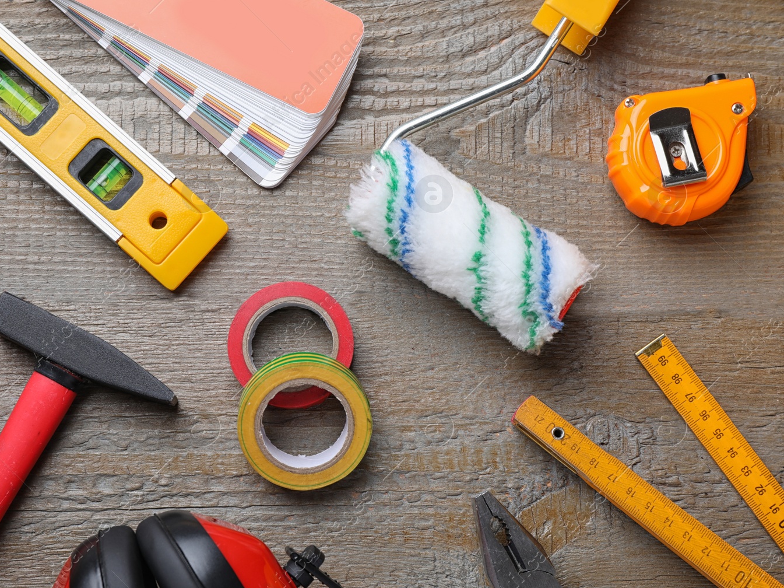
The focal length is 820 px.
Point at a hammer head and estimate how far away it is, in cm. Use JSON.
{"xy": [73, 348], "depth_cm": 36.5}
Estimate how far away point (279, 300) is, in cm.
37.7
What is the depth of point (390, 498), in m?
0.382
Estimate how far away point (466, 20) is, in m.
0.398
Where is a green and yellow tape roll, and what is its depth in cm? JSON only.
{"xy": [319, 461], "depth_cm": 37.2}
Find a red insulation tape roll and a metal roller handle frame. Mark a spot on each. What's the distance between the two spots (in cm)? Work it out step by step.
Red insulation tape roll: pixel (285, 301), depth ~ 37.7 cm
Metal roller handle frame: pixel (485, 93), depth ~ 38.2 cm
Difference across the image ~ 13.4 cm
Depth difference = 38.2 - 37.7 = 0.5 cm
Straight-line distance = sqrt(difference across the image**2 + depth difference**2) = sqrt(13.4**2 + 0.5**2) = 13.4 cm
